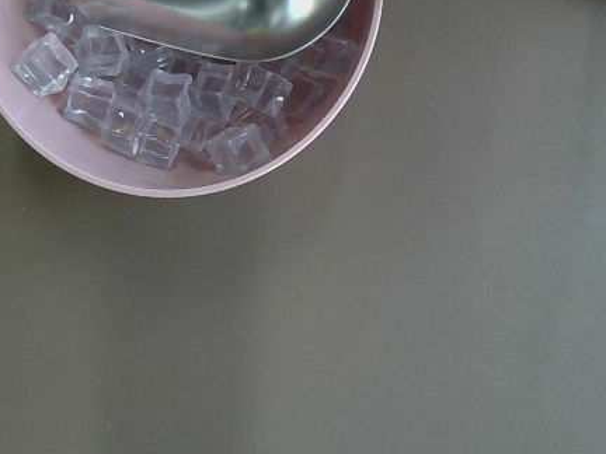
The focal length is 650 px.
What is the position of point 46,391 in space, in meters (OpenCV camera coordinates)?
(-0.160, 0.103, 0.398)

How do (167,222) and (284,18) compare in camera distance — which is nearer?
(284,18)

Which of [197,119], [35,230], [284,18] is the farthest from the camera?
[35,230]

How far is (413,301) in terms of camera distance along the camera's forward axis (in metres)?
0.398

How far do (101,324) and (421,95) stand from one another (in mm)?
242

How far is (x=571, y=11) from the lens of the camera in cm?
39.7

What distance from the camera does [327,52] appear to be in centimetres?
31.8

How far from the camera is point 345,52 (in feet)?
1.013

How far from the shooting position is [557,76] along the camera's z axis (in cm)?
39.7

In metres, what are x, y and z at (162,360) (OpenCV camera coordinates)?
(-0.087, 0.083, 0.398)

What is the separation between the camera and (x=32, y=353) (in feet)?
1.304

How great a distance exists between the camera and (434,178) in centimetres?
39.7

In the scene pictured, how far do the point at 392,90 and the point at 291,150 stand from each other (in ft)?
0.403

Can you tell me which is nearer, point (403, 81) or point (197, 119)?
point (197, 119)

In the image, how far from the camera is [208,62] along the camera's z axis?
33.6 centimetres

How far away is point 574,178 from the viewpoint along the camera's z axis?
0.397m

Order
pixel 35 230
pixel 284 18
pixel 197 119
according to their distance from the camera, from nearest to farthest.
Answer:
pixel 284 18, pixel 197 119, pixel 35 230

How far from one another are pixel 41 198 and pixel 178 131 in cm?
11.8

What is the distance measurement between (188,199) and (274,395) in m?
0.132

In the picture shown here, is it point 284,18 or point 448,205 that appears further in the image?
point 448,205

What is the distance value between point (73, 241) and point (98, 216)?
0.073 feet

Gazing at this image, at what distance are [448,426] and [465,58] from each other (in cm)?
22.4

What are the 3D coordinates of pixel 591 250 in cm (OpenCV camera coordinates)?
(17.2, 1.4, 39.7)
